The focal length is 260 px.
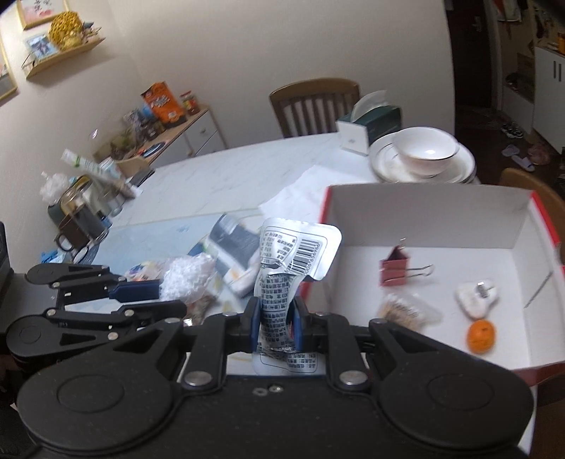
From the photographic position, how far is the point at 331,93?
1.065m

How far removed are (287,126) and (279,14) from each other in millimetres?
599

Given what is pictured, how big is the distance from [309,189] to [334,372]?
46.4cm

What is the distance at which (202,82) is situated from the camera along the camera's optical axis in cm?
117.9

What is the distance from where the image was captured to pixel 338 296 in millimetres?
324

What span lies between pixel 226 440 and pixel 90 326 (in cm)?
14.9

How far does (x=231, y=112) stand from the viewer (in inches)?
51.10

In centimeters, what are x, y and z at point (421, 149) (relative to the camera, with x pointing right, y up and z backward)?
(25.3, 16.1, -38.9)

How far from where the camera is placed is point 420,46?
2.657ft

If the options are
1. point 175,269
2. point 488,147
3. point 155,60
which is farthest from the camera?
point 488,147

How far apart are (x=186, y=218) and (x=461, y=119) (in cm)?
267.6

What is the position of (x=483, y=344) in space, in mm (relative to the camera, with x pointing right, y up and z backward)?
(215, -108, -196)

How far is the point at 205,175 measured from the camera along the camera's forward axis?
694 millimetres

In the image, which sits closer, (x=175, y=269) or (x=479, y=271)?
(x=175, y=269)

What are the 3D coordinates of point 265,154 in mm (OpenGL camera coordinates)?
(-30, 230, -671)

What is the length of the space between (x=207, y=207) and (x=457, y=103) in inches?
114.70

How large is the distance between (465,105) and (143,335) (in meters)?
3.258

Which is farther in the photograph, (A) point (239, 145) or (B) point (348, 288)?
(A) point (239, 145)

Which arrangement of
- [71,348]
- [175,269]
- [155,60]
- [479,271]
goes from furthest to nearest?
[155,60], [479,271], [175,269], [71,348]

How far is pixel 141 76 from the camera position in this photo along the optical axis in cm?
116.4

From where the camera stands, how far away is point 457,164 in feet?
1.200

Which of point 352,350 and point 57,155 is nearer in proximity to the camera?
point 352,350

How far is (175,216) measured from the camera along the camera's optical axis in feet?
1.942
